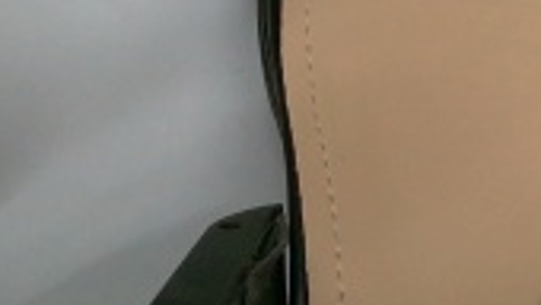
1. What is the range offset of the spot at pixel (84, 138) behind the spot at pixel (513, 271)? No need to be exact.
5 centimetres
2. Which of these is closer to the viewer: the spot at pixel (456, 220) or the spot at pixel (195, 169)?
The spot at pixel (456, 220)
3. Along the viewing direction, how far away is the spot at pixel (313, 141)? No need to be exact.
9 centimetres
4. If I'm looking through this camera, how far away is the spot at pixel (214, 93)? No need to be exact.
13 centimetres
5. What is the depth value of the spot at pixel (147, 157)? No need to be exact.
13 centimetres
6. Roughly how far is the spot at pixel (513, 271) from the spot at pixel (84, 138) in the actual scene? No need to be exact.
8 centimetres
